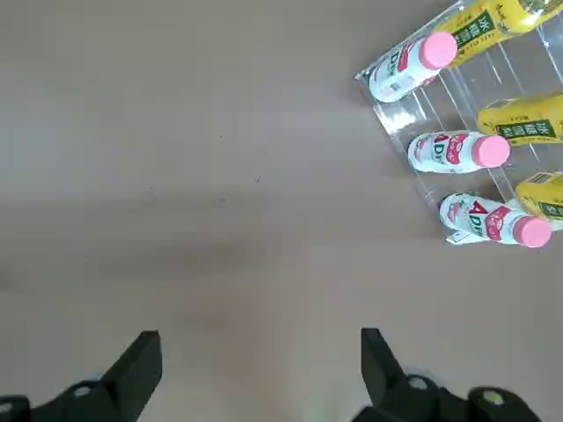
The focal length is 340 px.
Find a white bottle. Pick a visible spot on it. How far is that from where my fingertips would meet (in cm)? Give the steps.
Where the fingertips would meet: pixel (264, 331), depth ≈ 15.6 cm
White bottle: pixel (415, 63), depth ≈ 41.8 cm
Forward = object depth - fingertip depth = 41.8 - 15.6 = 26.2 cm
Right of the fingertips ≈ 17.3 cm
Down from the fingertips ≈ -23.9 cm
Total distance = √(forward² + right² + down²) = √(26.2² + 17.3² + (-23.9)²) = 39.5 cm
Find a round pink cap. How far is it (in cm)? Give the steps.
Pixel: (532, 230)
Edge pixels: (527, 245), (537, 217)
Span in the image = √((537 - 527)² + (245 - 217)²) = 30 px
Physical span ≈ 3.8 cm
Distance = focal length · physical span / span in the image = 340 · 3.8 / 30 = 43.1 cm
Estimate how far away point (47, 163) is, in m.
0.591
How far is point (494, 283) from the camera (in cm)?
65.4
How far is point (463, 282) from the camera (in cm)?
65.2
